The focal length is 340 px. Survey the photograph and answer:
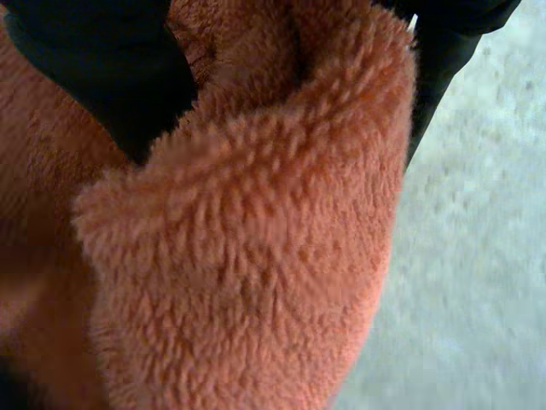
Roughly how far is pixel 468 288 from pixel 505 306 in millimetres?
63

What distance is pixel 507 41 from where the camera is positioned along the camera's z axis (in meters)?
0.650

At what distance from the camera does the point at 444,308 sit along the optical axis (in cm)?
51.2

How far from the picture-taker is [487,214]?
0.557 metres

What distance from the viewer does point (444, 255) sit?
0.532 m

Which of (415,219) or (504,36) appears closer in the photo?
(415,219)

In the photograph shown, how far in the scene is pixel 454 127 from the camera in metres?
0.592

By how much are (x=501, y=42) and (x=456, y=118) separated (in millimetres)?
204

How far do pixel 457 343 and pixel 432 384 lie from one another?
71 mm

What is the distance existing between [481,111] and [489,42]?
6.10 inches

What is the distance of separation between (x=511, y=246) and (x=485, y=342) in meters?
0.161

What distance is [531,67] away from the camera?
2.100 ft

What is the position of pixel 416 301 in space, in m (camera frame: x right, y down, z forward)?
(0.224, 0.152, 0.510)

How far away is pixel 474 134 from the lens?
1.945ft

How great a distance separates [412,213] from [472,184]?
125mm

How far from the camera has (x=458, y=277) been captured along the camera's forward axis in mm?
526

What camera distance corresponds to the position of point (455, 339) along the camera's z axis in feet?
1.645

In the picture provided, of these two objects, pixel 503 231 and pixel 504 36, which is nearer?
pixel 503 231

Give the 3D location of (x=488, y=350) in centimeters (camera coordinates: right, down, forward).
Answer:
(32.9, 22.4, 50.2)

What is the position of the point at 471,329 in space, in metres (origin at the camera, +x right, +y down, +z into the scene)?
(0.307, 0.193, 0.508)

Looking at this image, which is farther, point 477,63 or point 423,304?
point 477,63
